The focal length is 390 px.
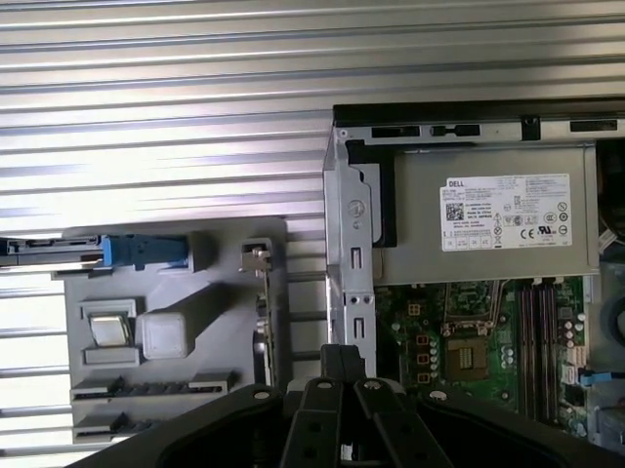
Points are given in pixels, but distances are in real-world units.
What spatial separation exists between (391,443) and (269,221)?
0.306m

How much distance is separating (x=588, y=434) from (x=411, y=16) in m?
0.450

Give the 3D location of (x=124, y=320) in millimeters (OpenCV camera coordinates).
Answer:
(-179, 78, 363)

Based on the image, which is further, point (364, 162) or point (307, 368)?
point (307, 368)

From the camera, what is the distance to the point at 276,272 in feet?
1.236

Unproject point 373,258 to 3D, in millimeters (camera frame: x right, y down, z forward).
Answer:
(35, 12, 222)

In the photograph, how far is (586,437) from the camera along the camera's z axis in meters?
0.378

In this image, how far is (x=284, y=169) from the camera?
37.8cm

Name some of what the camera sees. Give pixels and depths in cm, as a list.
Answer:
- dark strip [151,387]: 36.6 cm

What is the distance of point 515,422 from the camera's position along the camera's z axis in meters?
0.093

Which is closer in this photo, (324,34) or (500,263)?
(500,263)

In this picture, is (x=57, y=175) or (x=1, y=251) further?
(x=57, y=175)

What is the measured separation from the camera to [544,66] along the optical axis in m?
0.374

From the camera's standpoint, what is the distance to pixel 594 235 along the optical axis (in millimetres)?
225

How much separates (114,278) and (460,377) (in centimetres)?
34.6

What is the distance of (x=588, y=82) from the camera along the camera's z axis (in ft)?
1.227

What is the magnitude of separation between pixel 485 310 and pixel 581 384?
0.114m

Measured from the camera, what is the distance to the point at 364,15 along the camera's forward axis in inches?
14.76
